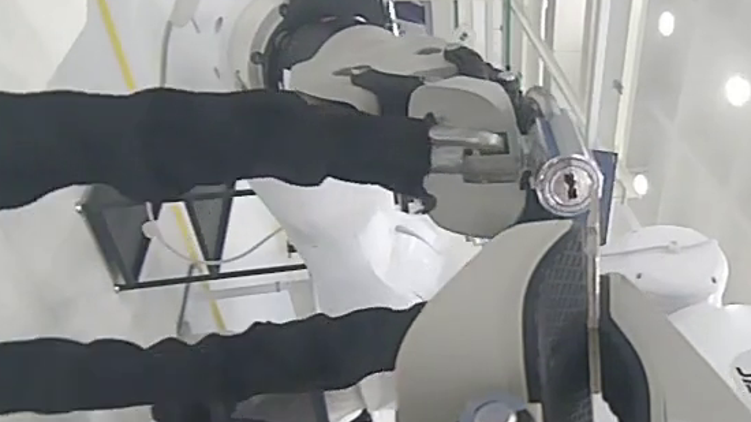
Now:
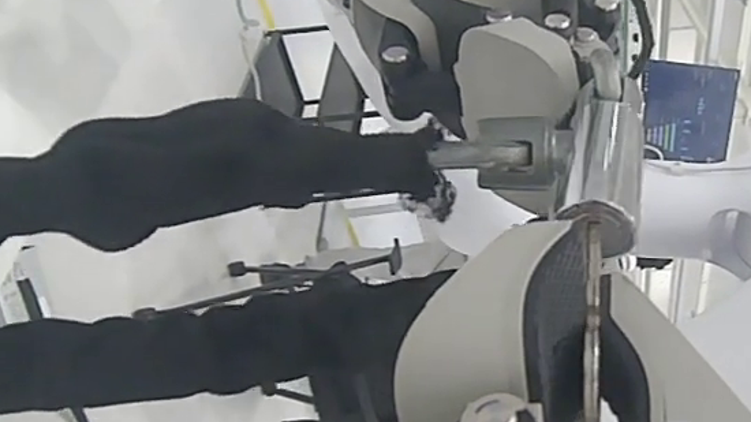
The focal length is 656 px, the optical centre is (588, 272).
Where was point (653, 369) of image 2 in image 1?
on the gripper
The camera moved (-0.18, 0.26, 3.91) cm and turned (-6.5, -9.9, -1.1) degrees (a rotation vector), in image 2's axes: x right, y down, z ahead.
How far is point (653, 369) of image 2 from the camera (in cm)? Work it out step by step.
Same point in image 1: it moves with the camera, so can't triangulate
Depth by eye ≈ 10.6 cm
